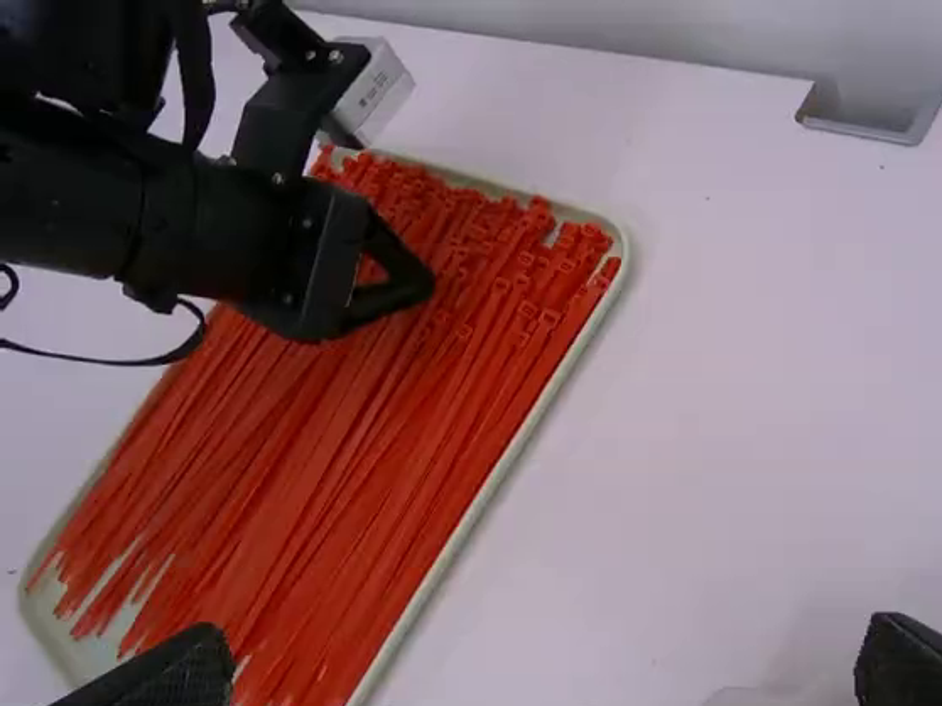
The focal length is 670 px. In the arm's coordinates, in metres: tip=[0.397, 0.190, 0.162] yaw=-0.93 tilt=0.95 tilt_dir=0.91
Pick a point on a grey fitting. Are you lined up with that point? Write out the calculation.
Grey fitting: pixel (871, 112)
Spot straight below the gripper: (725, 701)
Offset right in the picture ≈ 0.112 m
Offset up in the picture ≈ 0.282 m
Picture right, in the arm's axes = (cos(yaw), sin(yaw)) = (cos(-0.93), sin(-0.93)) = (0.598, -0.802)
Picture up, in the arm's axes = (-sin(yaw), cos(yaw)) = (0.802, 0.598)
Move = offset right × picture right + offset up × picture up = 0.112 × (0.598, -0.802) + 0.282 × (0.802, 0.598) = (0.293, 0.079) m
New position = tip + move = (0.397, 0.190) + (0.293, 0.079) = (0.690, 0.269) m
Length of the move = √(0.293² + 0.079²) = 0.303 m
Lined up (within 0.02 m)? 0.303 ≥ 0.02, so no
